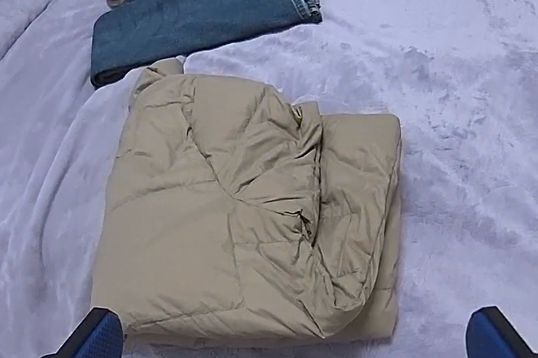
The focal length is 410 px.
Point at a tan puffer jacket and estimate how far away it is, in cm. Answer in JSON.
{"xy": [254, 211], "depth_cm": 33.9}
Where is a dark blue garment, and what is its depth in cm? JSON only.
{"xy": [169, 16], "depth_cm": 70.8}
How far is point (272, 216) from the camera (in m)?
0.332
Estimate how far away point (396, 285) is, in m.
0.392
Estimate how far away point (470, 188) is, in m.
0.440
